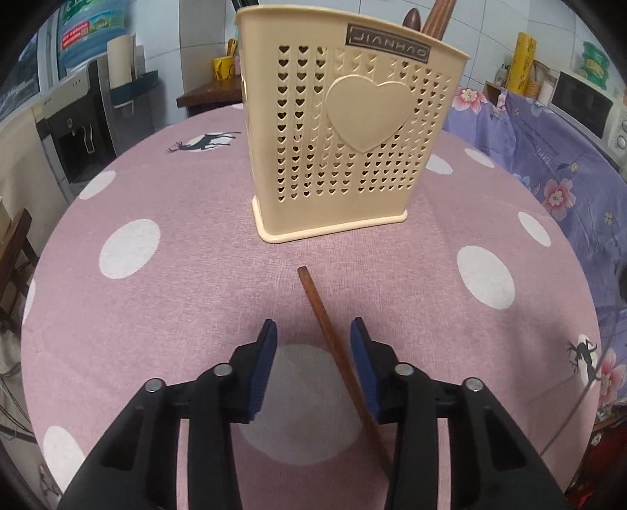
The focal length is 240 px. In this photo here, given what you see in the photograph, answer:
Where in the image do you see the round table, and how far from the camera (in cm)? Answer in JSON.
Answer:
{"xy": [157, 314], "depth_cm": 13.4}

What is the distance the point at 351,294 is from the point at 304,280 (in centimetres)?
3.2

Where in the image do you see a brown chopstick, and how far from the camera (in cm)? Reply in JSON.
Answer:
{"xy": [332, 344], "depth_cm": 13.3}

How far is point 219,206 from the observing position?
202mm

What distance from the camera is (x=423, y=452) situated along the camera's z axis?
1.66 inches

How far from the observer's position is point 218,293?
0.15 metres

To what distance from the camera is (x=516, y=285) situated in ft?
0.56

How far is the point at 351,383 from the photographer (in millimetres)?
119

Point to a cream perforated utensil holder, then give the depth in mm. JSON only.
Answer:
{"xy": [345, 129], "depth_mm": 119}

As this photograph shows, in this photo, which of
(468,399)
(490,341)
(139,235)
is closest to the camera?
(468,399)

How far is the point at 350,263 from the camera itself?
6.75 inches

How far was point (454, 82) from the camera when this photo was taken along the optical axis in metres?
0.10

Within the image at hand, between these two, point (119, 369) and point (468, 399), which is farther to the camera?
point (119, 369)

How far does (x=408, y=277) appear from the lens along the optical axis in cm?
16.7

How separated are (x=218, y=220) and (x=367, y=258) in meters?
0.12

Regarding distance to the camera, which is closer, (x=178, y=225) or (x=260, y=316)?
(x=260, y=316)

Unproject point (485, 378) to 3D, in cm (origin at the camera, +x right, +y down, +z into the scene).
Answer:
(11.6, 7.8, 11.8)

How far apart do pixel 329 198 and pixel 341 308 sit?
0.245 ft

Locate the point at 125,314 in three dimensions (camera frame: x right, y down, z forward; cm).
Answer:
(-13.4, 3.6, 12.9)

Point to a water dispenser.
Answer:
(90, 118)

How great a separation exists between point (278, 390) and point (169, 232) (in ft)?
0.51
